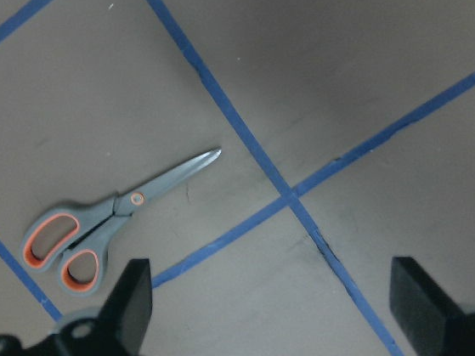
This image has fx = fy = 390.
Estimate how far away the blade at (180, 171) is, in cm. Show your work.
True size ≈ 10.1 cm
Edges: (116, 210), (219, 149)
Size in the image = √((219 − 116)² + (210 − 149)²) = 120 px
Distance = focal length × true size / size in the image = 390 × 10.1 / 120 = 32.8 cm
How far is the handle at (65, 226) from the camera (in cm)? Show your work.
True size ≈ 3.3 cm
Edges: (51, 209), (76, 240)
Size in the image = √((76 − 51)² + (240 − 209)²) = 40 px
Distance = focal length × true size / size in the image = 390 × 3.3 / 40 = 32.2 cm
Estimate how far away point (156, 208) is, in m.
0.336
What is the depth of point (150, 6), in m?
0.306
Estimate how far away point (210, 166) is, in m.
0.327
